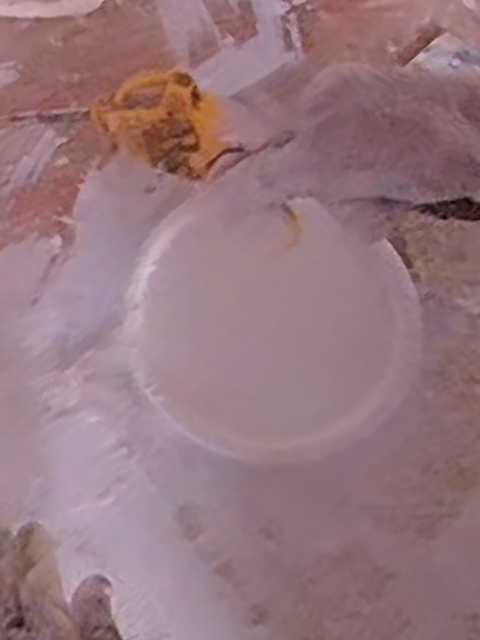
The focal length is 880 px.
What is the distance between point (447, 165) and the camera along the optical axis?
0.368 m

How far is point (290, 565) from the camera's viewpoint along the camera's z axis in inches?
21.29

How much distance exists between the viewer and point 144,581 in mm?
532

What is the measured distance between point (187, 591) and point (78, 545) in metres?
0.069

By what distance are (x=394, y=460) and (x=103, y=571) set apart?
18.7cm

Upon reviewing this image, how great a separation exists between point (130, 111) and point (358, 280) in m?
0.208

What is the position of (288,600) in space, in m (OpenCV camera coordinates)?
(0.025, 0.159, 0.535)

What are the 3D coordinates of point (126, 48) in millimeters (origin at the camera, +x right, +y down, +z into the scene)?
(-88, -212, 658)

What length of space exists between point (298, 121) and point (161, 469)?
25.5 cm

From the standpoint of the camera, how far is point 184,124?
15.62 inches

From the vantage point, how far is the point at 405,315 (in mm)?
558

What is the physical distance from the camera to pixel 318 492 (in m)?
0.552

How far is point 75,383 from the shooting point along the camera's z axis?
570mm

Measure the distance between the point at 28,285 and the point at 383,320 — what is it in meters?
0.235

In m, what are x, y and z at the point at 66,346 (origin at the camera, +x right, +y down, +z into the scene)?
(-0.116, 0.017, 0.580)

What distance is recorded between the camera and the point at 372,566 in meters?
0.549

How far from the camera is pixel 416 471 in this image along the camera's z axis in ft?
1.851

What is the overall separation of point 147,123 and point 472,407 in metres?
0.298
